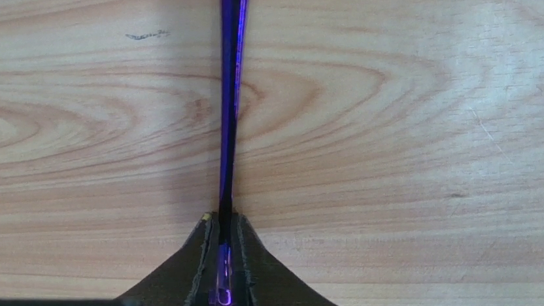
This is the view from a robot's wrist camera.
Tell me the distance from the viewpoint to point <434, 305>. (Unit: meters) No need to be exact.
0.16

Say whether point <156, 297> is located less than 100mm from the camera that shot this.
Yes.

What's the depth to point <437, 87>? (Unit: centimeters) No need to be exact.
13

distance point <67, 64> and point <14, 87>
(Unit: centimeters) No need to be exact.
2

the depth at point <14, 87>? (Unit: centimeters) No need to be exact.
14

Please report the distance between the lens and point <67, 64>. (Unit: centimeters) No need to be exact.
13

